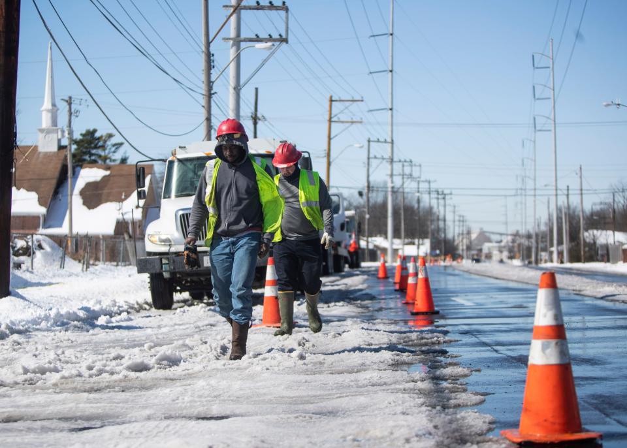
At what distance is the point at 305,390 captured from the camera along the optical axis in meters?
5.88

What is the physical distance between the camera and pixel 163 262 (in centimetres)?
1429

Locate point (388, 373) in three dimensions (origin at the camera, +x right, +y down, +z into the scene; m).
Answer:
(0.57, 1.13, 6.51)

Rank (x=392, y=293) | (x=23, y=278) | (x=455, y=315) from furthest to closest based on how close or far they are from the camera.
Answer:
(x=23, y=278), (x=392, y=293), (x=455, y=315)

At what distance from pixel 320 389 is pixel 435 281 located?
21.2m

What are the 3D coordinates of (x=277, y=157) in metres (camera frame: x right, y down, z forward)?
(-0.39, -0.72, 9.39)

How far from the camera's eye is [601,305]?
13.7 m

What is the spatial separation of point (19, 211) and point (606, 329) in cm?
5158

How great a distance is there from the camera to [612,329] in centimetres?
980

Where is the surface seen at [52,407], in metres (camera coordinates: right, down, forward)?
(-1.65, 1.16, 5.44)

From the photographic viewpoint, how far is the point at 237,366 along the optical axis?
275 inches

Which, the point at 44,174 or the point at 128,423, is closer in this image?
the point at 128,423

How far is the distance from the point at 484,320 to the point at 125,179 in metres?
50.9

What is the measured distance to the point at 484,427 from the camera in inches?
179

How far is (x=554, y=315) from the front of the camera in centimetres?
464

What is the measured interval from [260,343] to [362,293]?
35.9 ft

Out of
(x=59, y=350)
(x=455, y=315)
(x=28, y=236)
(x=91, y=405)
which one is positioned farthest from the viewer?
(x=28, y=236)

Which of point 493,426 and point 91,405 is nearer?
point 493,426

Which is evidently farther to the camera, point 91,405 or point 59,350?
point 59,350

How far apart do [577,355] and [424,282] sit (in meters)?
5.55

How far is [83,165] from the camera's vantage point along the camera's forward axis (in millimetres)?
61312

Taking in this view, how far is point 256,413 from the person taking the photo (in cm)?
505

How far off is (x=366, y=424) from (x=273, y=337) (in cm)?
454
